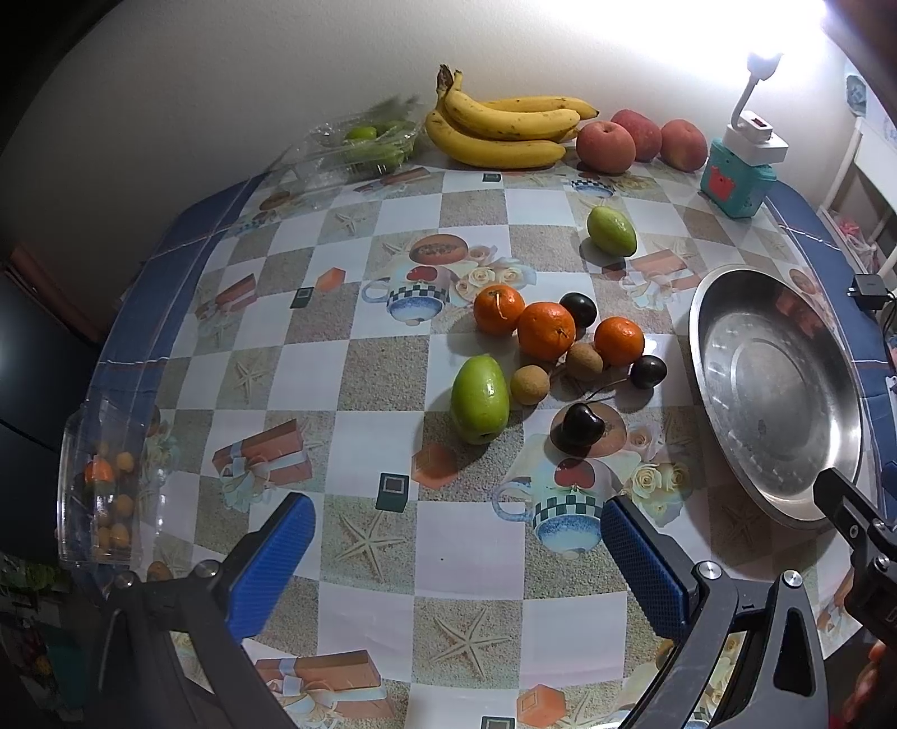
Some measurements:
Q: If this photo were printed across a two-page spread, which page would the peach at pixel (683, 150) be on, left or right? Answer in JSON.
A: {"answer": "right"}
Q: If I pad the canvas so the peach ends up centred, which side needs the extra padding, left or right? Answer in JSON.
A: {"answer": "right"}
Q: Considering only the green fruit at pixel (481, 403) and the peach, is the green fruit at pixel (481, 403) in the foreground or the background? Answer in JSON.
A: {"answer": "the foreground"}
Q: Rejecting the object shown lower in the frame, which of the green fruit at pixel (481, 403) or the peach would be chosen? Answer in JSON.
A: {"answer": "the peach"}
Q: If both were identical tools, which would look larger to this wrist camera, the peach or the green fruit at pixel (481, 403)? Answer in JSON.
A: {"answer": "the green fruit"}
